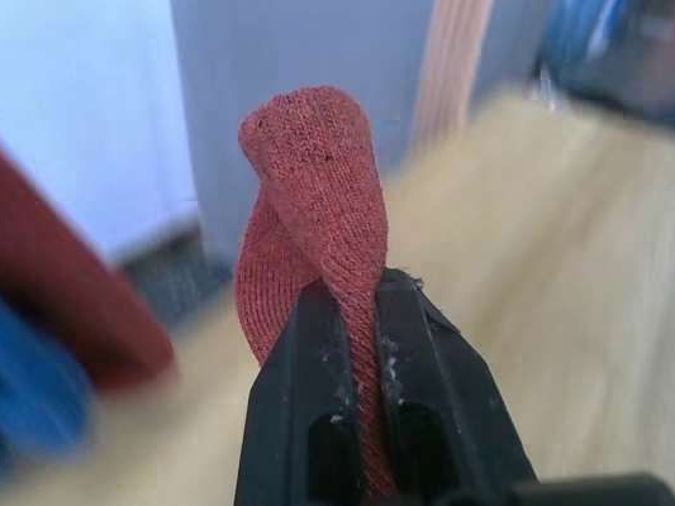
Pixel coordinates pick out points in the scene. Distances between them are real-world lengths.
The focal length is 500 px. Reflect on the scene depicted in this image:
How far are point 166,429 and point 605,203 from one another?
0.34 metres

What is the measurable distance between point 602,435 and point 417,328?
0.21 meters

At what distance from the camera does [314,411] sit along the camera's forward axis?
64 millimetres

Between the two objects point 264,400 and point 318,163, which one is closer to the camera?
point 264,400

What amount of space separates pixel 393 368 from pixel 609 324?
0.27 metres

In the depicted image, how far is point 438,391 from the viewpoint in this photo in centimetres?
6.5

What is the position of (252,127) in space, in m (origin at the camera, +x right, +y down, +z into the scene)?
(-0.017, -0.025, 0.098)

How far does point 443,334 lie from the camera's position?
7.6 centimetres

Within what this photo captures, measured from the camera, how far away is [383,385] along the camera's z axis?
69 millimetres

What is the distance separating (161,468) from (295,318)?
141 millimetres

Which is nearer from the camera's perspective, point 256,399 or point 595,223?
point 256,399

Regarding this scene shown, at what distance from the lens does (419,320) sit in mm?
76

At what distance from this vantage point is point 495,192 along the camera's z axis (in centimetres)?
37.4

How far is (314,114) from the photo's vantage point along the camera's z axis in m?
0.10

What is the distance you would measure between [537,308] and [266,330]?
0.23 meters

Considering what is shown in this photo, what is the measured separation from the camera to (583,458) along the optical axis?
224 mm

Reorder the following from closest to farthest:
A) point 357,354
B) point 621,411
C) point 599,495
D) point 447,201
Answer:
point 599,495 < point 357,354 < point 621,411 < point 447,201

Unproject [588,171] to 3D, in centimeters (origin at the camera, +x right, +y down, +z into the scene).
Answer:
(20.4, -6.7, 41.4)

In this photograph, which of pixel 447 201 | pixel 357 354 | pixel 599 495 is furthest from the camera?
pixel 447 201

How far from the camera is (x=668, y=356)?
0.925ft

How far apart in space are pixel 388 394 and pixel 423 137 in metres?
0.42

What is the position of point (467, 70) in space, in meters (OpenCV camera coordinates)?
(0.107, -0.151, 0.417)

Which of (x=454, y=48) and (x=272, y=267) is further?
(x=454, y=48)
